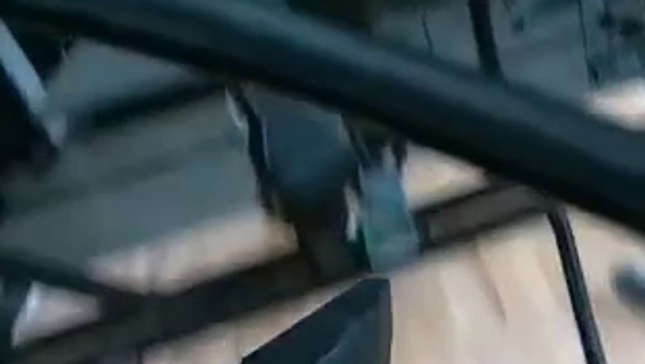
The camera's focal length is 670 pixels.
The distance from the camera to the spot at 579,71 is 2386 millimetres.
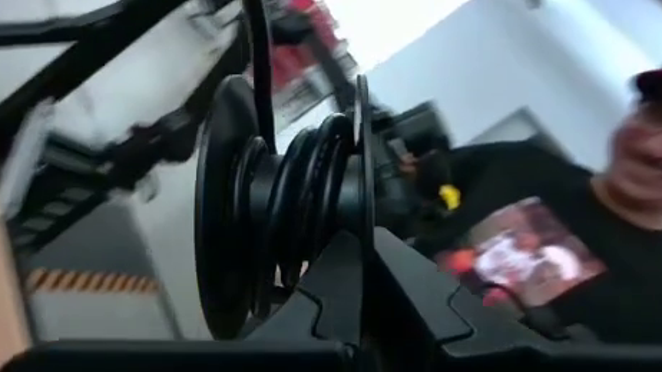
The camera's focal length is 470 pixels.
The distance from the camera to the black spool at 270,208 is 118 millimetres.
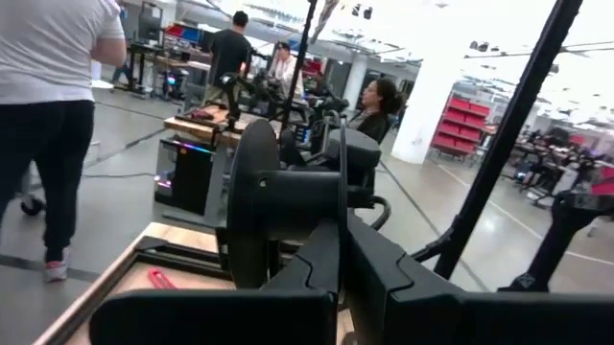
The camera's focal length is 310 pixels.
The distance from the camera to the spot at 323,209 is 117 millimetres.
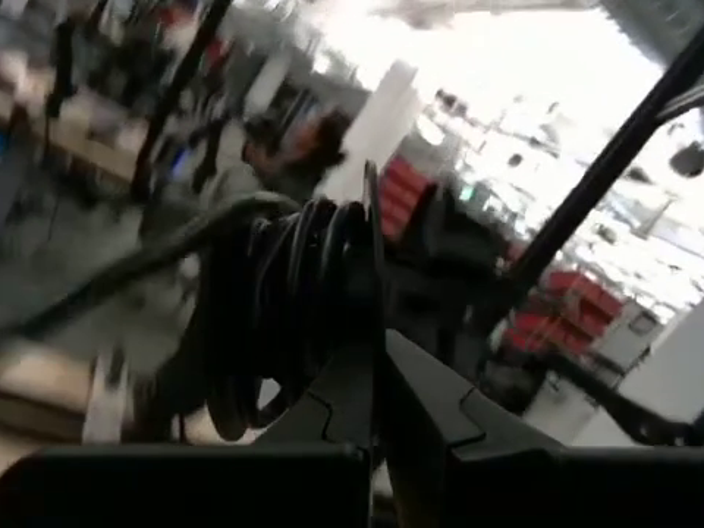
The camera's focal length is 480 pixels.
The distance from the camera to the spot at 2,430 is 572 millimetres.
